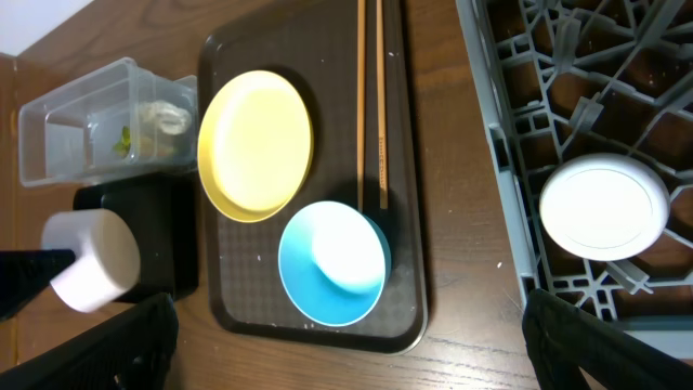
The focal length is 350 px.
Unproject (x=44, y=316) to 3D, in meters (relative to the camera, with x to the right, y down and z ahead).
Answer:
(-0.614, 0.255, 0.717)

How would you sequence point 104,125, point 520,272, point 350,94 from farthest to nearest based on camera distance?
point 104,125, point 350,94, point 520,272

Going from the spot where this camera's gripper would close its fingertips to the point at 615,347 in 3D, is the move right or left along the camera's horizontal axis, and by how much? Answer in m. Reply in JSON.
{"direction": "right", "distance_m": 0.051}

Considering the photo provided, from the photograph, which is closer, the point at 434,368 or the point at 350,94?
the point at 434,368

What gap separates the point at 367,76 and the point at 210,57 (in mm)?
251

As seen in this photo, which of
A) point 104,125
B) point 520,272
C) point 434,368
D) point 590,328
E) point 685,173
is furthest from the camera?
point 104,125

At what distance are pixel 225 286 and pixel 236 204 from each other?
0.11 metres

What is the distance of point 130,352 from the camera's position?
0.08 metres

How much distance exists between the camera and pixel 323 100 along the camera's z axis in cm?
39.9

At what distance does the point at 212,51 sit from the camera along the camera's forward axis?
1.600 ft

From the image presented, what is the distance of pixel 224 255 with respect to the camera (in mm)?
470

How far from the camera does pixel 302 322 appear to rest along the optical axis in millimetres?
405

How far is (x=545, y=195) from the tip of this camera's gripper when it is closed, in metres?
0.16

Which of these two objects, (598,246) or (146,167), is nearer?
(598,246)

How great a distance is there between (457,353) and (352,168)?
206 millimetres

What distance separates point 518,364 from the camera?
0.974ft

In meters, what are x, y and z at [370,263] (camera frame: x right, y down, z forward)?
(0.028, 0.072, 0.361)

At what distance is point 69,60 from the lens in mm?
704

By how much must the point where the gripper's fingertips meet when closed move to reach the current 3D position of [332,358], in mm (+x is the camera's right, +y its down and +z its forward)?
(-11, 147, 292)

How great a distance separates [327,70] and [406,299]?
26.1 cm

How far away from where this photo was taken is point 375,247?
357 mm

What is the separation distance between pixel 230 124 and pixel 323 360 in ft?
1.04

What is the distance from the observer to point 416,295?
33.9 centimetres

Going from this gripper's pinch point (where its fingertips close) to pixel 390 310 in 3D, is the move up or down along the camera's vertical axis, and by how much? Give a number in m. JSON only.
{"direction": "down", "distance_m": 0.083}

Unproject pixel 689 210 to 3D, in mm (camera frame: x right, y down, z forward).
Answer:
(244, 12, 246)

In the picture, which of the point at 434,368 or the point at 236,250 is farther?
the point at 236,250

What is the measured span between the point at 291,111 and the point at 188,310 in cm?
32.5
